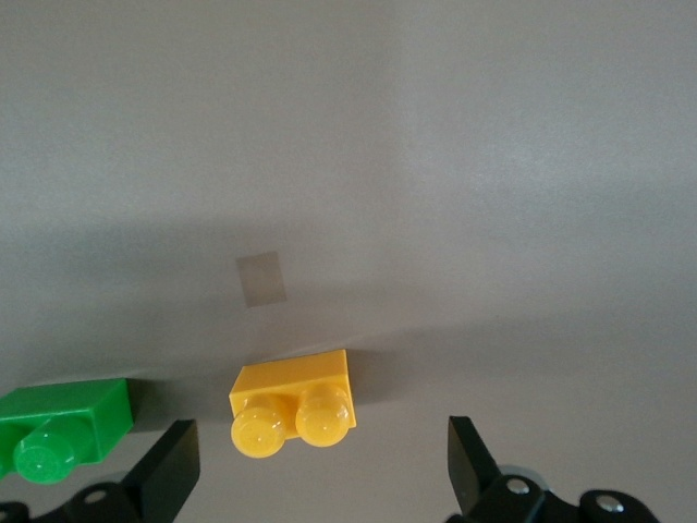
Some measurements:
Q: Which arrow key, left or right, moves a cursor on this image from the yellow block at [284, 400] toward the green brick at [59, 427]?
A: left
Q: Looking from the camera, where would a wedge on the green brick at [59, 427] stop it from drifting sideways into the yellow block at [284, 400], right or left?
A: right
